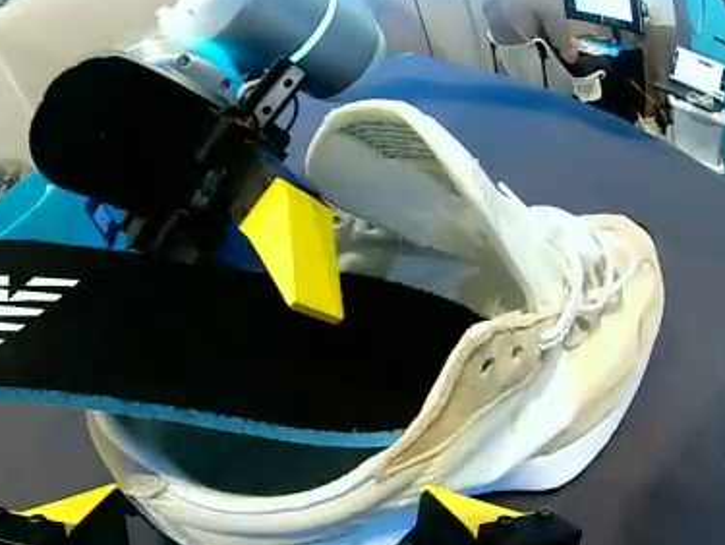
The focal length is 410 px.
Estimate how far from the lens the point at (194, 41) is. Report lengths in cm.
22.5 centimetres
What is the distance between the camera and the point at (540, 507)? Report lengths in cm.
15.3 centimetres
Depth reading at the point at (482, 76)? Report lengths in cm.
66.5 centimetres
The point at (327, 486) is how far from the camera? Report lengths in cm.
10.2 centimetres
